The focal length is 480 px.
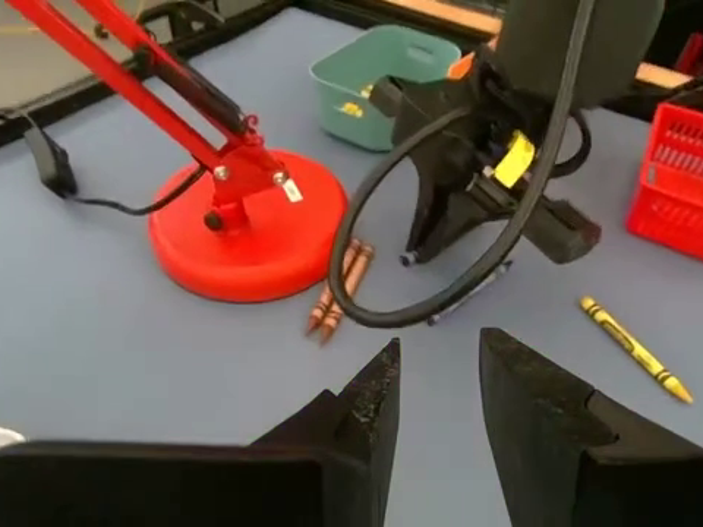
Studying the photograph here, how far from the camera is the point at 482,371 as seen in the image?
96mm

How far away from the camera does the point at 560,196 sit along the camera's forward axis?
0.42 meters

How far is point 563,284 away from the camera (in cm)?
34.9

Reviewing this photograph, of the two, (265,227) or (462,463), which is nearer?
(462,463)

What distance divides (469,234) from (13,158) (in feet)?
1.29

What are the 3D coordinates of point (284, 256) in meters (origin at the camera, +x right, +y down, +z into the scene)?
(-0.044, -0.004, 0.325)

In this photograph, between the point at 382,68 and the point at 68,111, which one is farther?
the point at 382,68

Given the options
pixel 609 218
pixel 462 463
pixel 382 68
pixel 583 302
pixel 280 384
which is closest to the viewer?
pixel 462 463

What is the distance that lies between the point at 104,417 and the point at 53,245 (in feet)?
0.50

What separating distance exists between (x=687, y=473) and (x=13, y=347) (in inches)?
13.92

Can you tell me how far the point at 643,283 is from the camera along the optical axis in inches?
13.92

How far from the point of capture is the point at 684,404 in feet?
0.93

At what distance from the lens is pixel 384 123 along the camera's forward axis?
16.61 inches

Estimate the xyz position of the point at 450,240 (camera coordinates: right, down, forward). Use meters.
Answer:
(0.071, -0.016, 0.335)

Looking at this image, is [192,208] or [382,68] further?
[382,68]

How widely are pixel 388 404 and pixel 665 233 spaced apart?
15.46 inches

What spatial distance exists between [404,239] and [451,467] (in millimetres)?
177

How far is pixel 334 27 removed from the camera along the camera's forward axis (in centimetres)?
63.7

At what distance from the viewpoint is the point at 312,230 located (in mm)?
343

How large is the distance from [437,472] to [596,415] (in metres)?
0.21

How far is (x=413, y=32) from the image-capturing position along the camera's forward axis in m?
0.50

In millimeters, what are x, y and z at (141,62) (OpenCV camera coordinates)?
(-105, -101, 245)

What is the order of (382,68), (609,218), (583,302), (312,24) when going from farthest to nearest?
(312,24)
(382,68)
(609,218)
(583,302)
